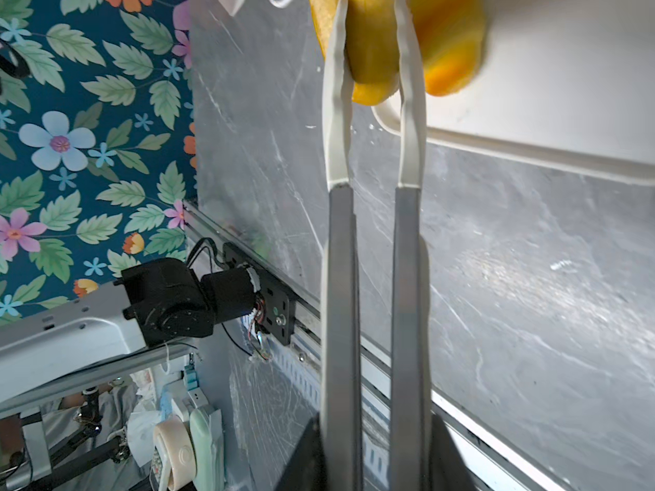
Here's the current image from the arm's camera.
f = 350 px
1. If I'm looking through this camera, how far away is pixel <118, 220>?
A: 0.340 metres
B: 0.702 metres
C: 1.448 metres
B
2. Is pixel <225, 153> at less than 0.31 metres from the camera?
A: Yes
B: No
B
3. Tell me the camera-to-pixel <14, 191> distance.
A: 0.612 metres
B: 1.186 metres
A
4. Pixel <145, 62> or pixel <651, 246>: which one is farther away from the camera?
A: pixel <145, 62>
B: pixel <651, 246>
A
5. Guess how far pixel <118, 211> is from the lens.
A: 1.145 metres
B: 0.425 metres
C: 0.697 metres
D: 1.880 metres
C
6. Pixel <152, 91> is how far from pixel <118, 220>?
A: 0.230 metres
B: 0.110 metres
A
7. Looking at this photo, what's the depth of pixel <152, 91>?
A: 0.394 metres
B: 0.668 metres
B
